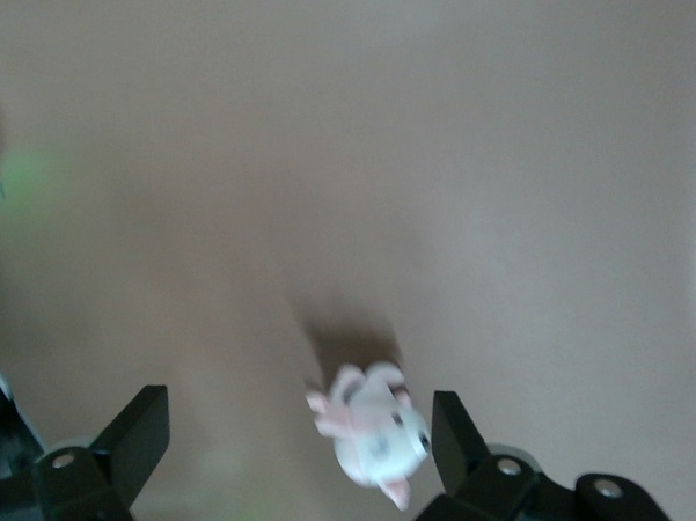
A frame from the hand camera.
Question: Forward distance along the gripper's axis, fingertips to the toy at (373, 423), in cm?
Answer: 35.1 cm.

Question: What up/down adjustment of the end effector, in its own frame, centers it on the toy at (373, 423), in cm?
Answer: Down 17.6 cm.

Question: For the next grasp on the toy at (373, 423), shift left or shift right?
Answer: Right.

